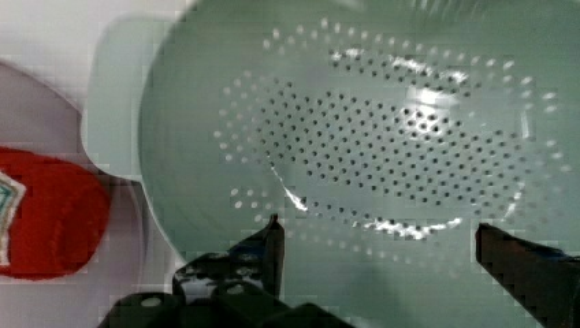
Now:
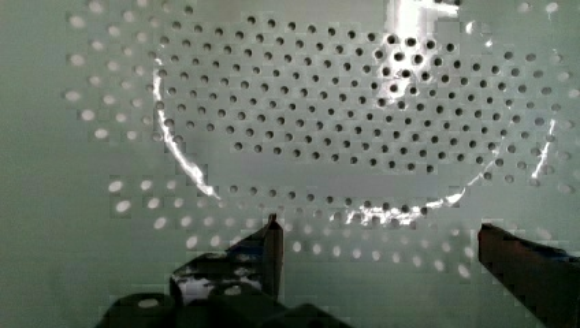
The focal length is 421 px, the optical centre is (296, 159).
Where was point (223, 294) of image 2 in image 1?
on the gripper
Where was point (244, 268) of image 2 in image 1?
on the gripper
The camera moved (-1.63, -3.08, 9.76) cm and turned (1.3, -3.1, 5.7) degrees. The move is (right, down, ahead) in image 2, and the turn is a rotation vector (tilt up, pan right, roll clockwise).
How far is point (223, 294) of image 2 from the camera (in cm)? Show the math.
Match in image 1: it moves with the camera, so can't triangulate
Estimated depth ≈ 10.1 cm
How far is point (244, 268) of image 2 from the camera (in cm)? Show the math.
Match in image 1: it moves with the camera, so can't triangulate
Estimated depth ≈ 11.7 cm
